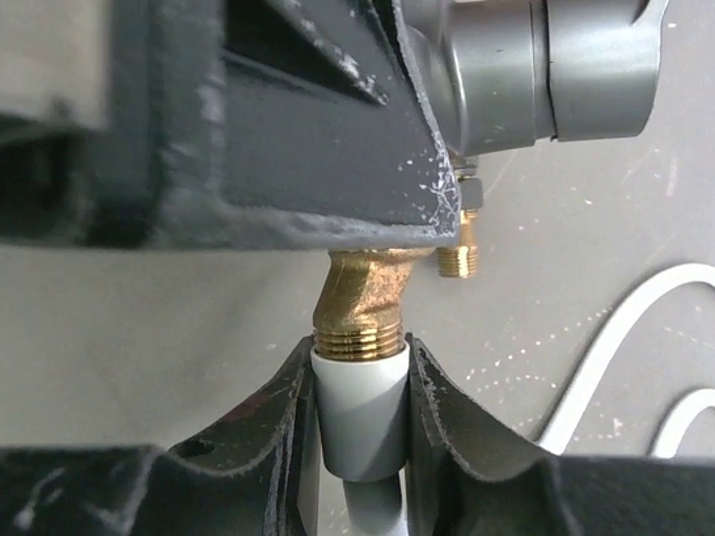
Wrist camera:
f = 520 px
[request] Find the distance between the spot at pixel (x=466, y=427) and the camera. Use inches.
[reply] Approx. 3.3 inches
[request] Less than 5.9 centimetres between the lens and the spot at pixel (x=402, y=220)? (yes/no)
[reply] No
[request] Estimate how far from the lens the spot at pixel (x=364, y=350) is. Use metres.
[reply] Approx. 0.108 metres
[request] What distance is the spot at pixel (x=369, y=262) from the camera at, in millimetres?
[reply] Approx. 108 millimetres
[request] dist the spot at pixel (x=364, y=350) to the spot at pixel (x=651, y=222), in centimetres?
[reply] Approx. 38.2 centimetres
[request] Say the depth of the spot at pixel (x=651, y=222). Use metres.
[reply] Approx. 0.403 metres
